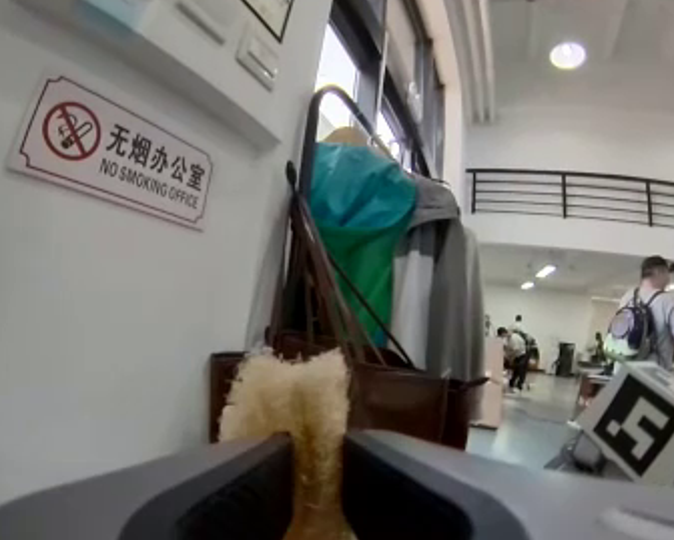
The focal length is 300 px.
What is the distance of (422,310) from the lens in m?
0.600

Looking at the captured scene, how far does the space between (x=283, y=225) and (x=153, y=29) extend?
0.348m

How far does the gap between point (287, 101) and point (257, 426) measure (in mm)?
538

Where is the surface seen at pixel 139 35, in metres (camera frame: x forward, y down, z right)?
(0.246, -0.265, -0.210)

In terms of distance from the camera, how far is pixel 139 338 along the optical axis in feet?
1.063

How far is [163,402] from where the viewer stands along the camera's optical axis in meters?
0.353

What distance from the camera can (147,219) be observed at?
329mm

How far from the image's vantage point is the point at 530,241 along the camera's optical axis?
4116 millimetres

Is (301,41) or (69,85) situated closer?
(69,85)

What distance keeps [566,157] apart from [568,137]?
0.348m

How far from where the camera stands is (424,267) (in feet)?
2.015

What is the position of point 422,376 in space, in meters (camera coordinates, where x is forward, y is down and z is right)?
(0.355, 0.130, 0.107)

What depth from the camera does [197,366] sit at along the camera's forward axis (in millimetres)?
406

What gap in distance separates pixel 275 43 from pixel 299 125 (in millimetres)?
153

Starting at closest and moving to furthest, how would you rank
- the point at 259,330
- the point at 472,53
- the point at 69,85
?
the point at 69,85
the point at 259,330
the point at 472,53

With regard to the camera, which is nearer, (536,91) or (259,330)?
(259,330)

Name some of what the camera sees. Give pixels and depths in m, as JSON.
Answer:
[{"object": "tan scrubber", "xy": [285, 388], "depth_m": 0.115}]

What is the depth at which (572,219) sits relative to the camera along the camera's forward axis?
3795mm
